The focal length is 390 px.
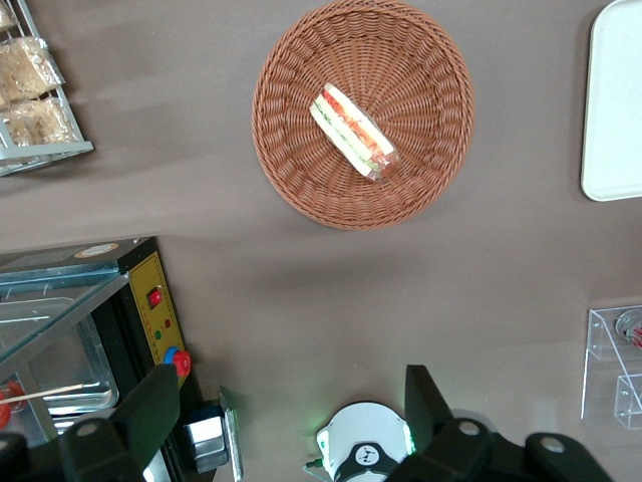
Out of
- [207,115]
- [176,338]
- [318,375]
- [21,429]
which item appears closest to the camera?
[21,429]

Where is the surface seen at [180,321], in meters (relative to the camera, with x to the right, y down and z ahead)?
(-0.253, 0.133, 0.684)

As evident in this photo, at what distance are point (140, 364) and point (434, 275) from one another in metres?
0.470

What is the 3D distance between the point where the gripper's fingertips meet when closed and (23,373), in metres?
0.392

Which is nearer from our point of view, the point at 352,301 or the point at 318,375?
the point at 352,301

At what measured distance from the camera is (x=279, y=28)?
0.532m

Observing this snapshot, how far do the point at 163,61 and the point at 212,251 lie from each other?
289mm

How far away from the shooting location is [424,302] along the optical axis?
2.141ft

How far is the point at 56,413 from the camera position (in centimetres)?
60.1

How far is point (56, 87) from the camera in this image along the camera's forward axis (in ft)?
1.764

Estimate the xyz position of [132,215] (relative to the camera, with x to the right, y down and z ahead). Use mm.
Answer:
(-309, -50, 626)

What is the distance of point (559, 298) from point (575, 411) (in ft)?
0.776

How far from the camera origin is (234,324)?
0.682 meters

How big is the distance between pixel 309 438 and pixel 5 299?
554 millimetres

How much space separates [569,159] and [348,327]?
0.430 meters

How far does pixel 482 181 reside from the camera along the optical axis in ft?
1.919

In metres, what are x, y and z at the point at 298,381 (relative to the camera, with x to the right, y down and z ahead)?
(-0.047, 0.247, 0.714)

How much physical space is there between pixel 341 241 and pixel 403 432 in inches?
13.96

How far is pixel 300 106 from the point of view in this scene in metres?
0.552

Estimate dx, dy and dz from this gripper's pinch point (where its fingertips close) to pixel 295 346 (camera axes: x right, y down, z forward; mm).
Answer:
(-38, 126, 527)

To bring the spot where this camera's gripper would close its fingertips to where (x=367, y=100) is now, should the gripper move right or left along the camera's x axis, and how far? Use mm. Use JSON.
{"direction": "right", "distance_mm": 73}

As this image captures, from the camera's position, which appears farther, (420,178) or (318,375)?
(318,375)

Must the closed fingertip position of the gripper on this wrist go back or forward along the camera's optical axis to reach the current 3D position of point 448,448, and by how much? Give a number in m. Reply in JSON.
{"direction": "back", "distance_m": 0.068}

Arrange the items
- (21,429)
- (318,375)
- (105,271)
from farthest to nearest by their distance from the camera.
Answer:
(318,375) → (105,271) → (21,429)

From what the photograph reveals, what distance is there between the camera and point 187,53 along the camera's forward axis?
1.795 feet

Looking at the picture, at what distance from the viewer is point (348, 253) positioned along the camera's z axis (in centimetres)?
63.1

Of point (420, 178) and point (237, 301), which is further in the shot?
point (237, 301)
